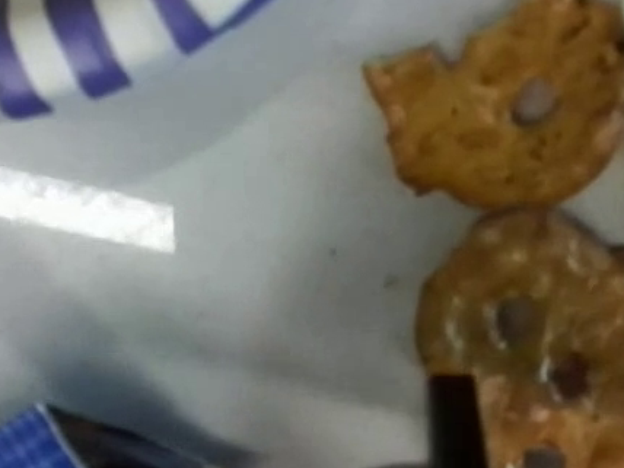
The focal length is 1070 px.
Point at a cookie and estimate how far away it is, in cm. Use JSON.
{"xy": [509, 120], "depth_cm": 17.0}
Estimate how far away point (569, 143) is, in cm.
17.1
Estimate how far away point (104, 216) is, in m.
0.17
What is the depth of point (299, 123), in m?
0.17
